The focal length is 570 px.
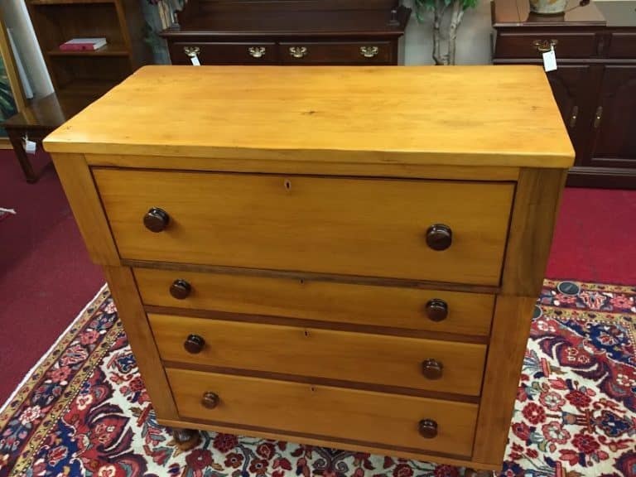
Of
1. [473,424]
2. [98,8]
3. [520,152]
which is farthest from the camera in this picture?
[98,8]

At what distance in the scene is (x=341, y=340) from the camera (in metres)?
1.25

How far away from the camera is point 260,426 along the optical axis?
1.47m

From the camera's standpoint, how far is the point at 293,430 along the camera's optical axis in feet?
4.77

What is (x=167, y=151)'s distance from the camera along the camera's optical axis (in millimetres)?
1025

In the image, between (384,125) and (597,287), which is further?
(597,287)

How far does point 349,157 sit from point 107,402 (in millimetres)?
1230

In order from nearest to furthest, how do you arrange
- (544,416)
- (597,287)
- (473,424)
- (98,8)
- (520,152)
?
(520,152), (473,424), (544,416), (597,287), (98,8)

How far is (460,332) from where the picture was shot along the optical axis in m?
1.18

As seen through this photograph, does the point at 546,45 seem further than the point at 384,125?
Yes

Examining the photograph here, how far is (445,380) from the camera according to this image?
49.4 inches

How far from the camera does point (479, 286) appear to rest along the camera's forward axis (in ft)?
3.56

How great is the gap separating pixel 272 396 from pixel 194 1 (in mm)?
2308

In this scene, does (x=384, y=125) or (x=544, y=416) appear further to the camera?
(x=544, y=416)

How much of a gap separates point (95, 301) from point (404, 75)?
4.93ft

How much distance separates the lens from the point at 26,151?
9.86 feet

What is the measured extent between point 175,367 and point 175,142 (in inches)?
25.1

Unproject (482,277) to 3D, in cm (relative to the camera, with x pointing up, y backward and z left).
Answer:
(-7, -107, -31)

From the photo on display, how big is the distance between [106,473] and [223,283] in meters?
0.72

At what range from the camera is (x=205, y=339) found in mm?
1331

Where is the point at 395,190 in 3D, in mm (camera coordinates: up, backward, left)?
(85, -999, -136)

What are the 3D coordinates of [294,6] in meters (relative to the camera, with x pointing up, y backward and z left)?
(1.22, -2.98, 0.12)

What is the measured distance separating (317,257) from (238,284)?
0.20 meters
